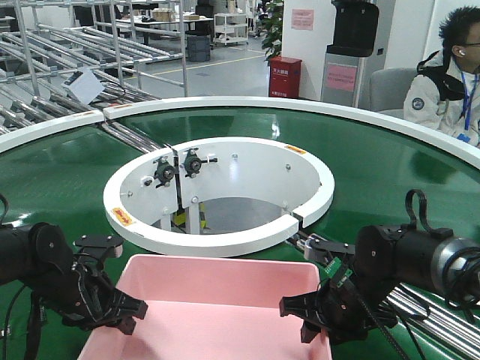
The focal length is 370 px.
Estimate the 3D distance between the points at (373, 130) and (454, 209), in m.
0.634
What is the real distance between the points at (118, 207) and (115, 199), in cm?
4.2
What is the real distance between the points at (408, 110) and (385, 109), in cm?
42.3
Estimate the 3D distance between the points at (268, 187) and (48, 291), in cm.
95.1
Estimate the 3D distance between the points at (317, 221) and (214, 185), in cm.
54.4
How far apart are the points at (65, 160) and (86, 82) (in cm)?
85.3
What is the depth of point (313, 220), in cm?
88.0
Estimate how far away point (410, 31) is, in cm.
328.3
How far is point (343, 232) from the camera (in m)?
0.884
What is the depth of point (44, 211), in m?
0.964
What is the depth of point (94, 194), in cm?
104.2
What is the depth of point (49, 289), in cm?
43.8
